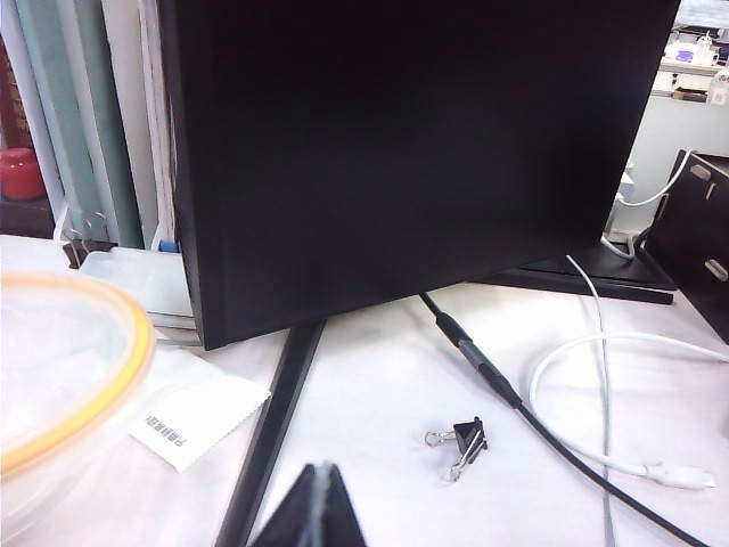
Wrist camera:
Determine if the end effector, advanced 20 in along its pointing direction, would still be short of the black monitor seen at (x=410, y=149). no
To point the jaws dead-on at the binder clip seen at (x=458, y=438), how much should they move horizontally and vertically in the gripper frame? right 2.2 in; down 5.9 in
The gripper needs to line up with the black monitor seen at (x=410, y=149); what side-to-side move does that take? right 1.1 in
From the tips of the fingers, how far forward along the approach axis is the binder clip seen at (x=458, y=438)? 6.1 in
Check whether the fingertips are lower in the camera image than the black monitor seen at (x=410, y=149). yes
